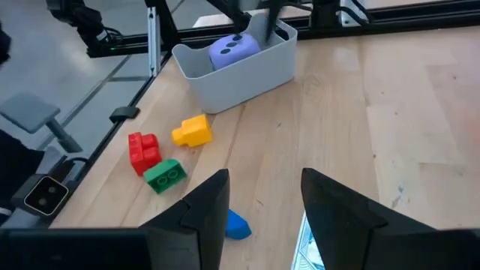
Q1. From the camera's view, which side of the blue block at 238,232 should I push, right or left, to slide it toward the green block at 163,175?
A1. Right.

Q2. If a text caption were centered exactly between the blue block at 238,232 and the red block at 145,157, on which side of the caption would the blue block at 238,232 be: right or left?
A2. Right.

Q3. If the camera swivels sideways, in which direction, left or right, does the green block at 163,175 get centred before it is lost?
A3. Left.

